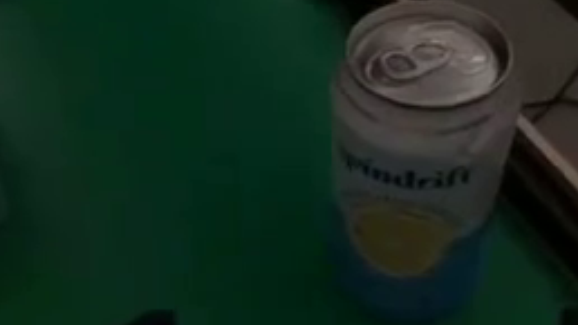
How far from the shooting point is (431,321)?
315mm

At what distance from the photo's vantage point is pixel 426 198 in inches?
10.03

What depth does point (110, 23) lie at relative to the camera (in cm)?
47.8

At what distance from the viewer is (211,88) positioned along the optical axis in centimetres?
42.9

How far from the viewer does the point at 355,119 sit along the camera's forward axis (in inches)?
9.80

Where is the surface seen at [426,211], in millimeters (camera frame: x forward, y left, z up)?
(260, -49, -18)

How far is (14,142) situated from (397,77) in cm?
24.9

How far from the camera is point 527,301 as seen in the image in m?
0.32

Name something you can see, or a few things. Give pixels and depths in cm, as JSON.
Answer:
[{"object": "lone can", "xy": [420, 158], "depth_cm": 24.2}]

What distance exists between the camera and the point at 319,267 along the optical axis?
338 mm

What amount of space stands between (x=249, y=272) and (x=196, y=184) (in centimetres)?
6.3

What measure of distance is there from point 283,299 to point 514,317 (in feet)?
0.33

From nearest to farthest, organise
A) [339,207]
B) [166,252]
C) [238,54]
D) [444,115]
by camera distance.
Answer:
[444,115] → [339,207] → [166,252] → [238,54]

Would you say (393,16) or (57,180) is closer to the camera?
(393,16)

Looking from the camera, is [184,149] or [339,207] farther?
[184,149]

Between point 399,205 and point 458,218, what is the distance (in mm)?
23

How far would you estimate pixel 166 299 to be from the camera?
33.0cm

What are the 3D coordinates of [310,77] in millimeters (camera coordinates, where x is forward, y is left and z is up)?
(432, -12, 49)
